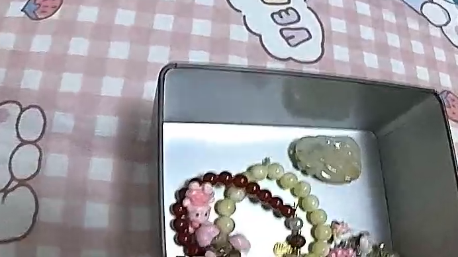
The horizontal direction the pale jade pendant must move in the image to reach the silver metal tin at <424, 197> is right.
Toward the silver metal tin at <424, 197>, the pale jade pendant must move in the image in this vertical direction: down.
